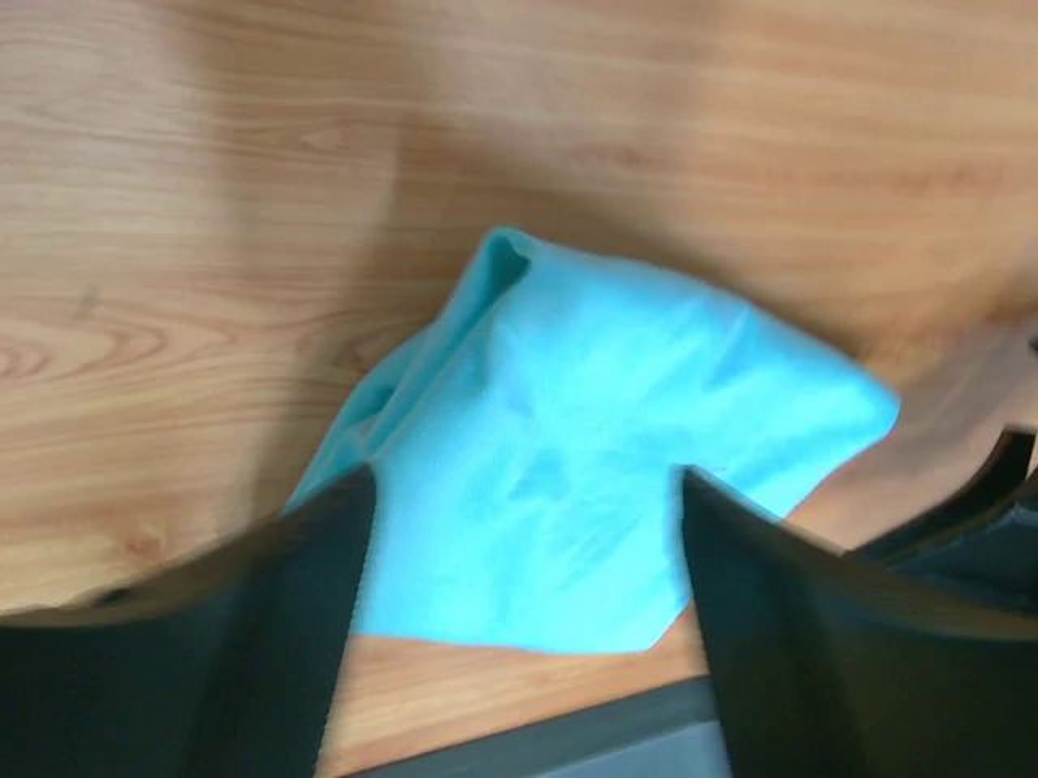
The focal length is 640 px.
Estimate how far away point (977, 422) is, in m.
0.391
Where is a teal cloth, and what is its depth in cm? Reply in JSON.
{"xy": [524, 430], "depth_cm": 20.3}
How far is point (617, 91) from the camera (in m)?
0.176
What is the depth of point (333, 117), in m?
0.156
